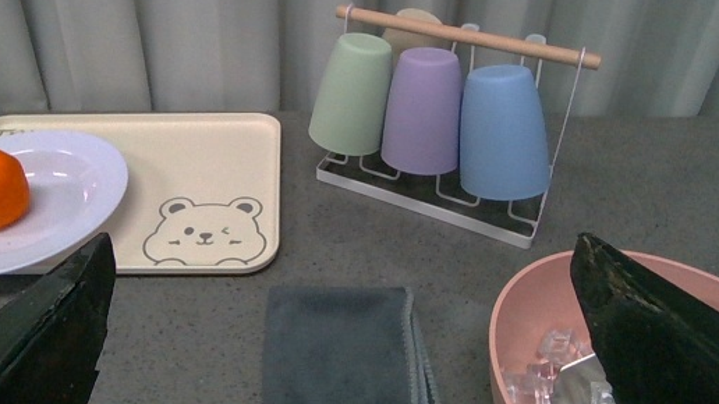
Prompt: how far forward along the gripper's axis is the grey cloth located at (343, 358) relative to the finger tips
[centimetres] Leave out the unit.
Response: 19.1

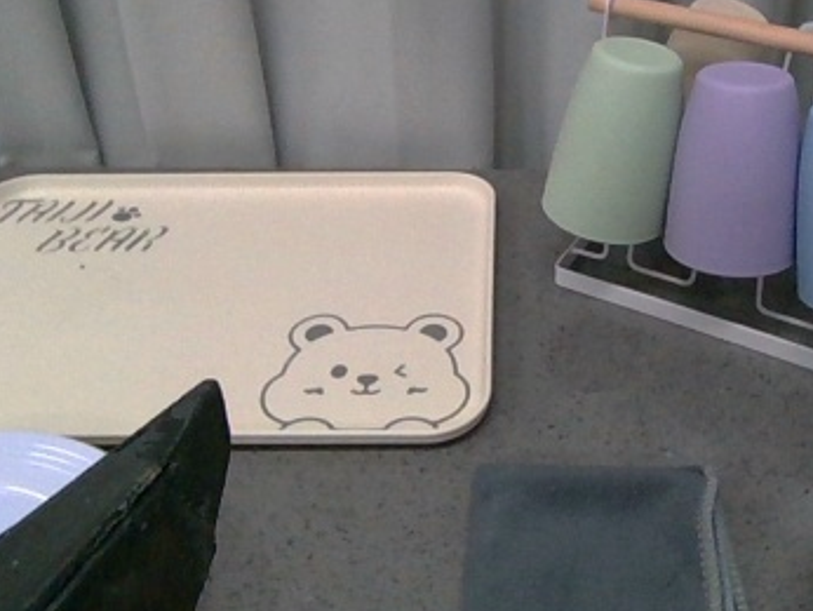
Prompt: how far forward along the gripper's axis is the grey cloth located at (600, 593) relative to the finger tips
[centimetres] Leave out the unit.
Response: 18.7

